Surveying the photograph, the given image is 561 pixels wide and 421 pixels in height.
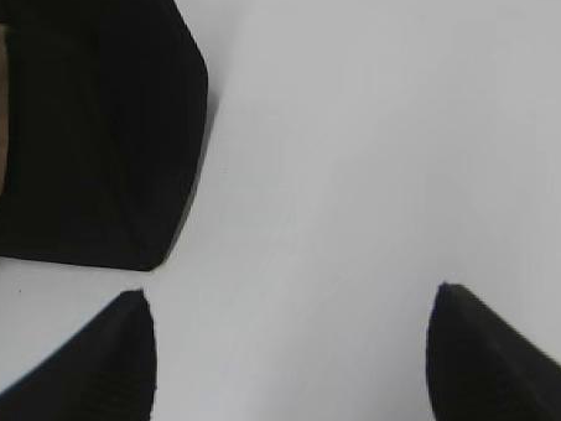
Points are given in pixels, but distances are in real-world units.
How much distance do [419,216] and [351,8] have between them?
0.186 metres

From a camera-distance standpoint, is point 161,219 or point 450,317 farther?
point 161,219

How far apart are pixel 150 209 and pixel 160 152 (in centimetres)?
3.5

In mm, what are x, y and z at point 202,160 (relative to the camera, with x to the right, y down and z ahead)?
(-57, -37, 446)

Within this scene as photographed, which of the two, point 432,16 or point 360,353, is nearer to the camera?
point 360,353

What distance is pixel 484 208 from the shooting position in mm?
435

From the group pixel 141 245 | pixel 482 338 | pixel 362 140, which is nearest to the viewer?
pixel 482 338

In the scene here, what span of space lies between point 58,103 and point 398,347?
254 mm

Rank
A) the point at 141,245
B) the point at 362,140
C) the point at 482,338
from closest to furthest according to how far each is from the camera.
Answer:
the point at 482,338 → the point at 141,245 → the point at 362,140

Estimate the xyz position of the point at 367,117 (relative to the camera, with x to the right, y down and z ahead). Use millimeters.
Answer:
(66, -71, 461)

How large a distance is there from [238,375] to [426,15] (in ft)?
1.049

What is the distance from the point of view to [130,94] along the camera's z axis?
12.90 inches

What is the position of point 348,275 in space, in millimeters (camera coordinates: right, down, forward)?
(47, 45, 416)

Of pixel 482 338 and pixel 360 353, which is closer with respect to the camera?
pixel 482 338

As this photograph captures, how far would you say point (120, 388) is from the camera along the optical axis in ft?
0.323

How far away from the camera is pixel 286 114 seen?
46.0 cm

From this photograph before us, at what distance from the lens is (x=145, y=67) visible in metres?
0.344

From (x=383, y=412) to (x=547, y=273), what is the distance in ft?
0.496

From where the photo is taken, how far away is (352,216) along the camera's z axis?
0.432 metres

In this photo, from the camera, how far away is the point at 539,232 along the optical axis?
1.407 ft

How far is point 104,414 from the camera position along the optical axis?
92mm

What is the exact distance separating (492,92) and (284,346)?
0.253 m

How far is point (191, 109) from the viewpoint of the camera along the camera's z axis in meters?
0.419
